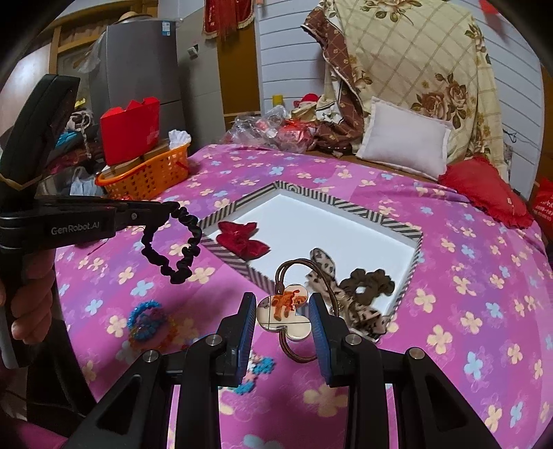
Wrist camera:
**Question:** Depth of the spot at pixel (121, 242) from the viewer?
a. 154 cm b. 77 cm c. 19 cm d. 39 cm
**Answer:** d

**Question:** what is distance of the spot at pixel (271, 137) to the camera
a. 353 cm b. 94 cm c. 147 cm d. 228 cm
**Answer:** b

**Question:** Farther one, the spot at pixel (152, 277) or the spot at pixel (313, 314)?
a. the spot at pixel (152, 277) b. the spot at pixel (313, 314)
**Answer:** a

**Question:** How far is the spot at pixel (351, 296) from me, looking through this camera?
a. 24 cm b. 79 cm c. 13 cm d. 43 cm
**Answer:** a

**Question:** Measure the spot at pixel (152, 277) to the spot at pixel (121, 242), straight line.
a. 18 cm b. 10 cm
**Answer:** a

